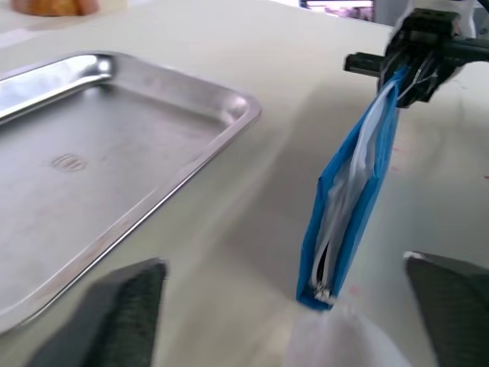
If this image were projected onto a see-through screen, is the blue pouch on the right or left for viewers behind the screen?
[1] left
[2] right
1
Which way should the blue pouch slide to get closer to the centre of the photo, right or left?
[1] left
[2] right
1
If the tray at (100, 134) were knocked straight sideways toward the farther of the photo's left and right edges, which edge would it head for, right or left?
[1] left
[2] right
2
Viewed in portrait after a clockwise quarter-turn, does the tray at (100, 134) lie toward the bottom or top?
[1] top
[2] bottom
1
